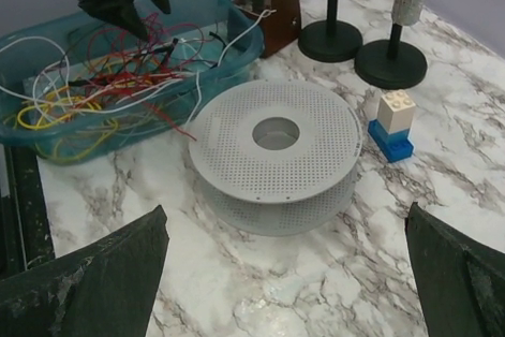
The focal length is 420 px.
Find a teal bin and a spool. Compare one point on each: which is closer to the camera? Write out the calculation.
Teal bin: pixel (48, 110), depth ≈ 58.5 cm
Spool: pixel (275, 152), depth ≈ 46.8 cm
Depths: 46.8 < 58.5
Closer: spool
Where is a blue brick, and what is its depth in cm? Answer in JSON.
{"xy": [397, 151], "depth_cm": 53.5}
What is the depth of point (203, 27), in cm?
74.2
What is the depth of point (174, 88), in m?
0.515
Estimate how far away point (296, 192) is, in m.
0.433
